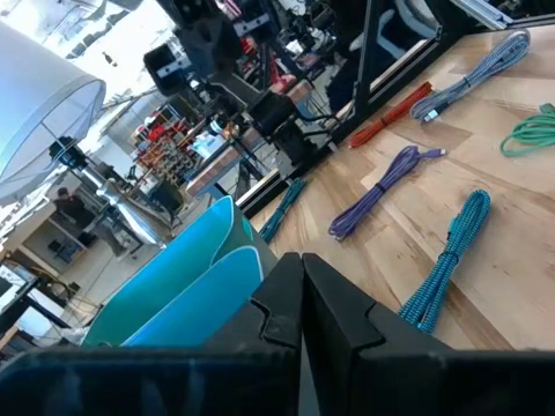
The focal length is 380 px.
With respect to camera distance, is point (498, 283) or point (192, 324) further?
point (192, 324)

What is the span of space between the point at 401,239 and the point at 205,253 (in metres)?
0.295

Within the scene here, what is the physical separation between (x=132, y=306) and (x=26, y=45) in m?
0.425

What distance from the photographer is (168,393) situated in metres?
0.035

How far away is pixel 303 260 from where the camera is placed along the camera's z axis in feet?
0.328

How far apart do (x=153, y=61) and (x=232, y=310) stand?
0.352m

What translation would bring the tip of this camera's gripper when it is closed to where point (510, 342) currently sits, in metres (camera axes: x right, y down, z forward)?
(0.146, 0.069, 0.138)

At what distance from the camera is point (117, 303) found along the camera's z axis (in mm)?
567

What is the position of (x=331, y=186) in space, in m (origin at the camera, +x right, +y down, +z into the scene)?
(0.092, -0.037, 0.647)

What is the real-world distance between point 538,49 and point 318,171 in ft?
1.284

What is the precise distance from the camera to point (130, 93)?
481.6cm

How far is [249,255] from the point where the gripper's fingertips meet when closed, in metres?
0.233

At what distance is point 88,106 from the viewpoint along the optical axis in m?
0.654

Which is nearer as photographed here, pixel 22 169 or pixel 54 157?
pixel 22 169

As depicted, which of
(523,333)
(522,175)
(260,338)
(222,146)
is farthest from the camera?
(222,146)

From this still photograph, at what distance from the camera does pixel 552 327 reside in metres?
0.236

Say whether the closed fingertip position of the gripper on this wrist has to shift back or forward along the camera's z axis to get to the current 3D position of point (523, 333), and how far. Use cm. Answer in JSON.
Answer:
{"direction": "forward", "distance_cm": 13.6}

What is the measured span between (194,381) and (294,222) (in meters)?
0.615

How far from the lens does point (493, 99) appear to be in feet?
1.572

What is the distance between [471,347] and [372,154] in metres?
0.404

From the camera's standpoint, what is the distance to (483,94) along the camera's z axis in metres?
0.508

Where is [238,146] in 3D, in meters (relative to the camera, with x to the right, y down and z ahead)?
(-0.199, -0.316, 1.920)

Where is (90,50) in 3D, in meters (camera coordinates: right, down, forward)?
(-2.308, -1.950, 4.569)

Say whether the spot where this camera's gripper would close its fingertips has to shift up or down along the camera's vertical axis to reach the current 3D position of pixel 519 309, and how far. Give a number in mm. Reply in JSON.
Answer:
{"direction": "down", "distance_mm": 50}

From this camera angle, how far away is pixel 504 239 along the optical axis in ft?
1.020

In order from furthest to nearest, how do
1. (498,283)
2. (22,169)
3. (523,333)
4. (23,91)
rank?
1. (22,169)
2. (23,91)
3. (498,283)
4. (523,333)

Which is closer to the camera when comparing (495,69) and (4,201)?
(495,69)
